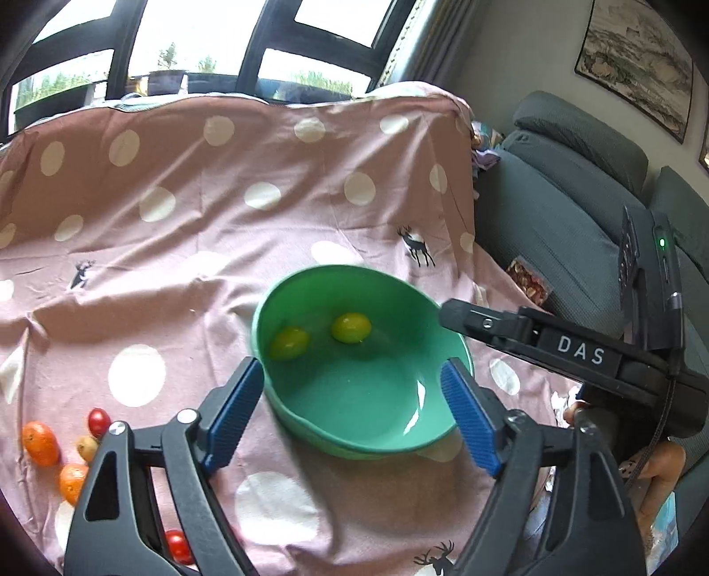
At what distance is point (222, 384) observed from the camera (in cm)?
21.1

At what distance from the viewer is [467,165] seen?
23.52 inches

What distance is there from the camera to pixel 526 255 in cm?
59.2

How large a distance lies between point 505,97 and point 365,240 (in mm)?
1096

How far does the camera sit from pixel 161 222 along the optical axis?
34.6cm

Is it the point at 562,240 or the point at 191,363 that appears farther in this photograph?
the point at 562,240

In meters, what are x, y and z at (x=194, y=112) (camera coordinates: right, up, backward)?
(-0.320, 0.352, -0.383)

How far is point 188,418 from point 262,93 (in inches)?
53.02

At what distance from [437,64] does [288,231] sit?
1.125m

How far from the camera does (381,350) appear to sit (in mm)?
321

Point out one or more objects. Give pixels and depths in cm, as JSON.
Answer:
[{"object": "grey sofa", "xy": [563, 186], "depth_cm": 63.7}, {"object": "snack packet", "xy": [527, 282], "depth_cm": 54.9}, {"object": "green bowl", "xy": [319, 288], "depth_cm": 29.5}]

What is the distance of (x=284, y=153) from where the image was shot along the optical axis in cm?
49.9

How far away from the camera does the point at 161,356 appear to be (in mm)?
222

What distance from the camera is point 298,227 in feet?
1.536

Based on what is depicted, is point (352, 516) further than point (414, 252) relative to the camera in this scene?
No

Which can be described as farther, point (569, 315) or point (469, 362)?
point (569, 315)

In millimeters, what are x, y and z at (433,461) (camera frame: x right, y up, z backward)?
(77, -170, -224)

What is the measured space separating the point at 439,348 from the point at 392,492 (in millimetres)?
164
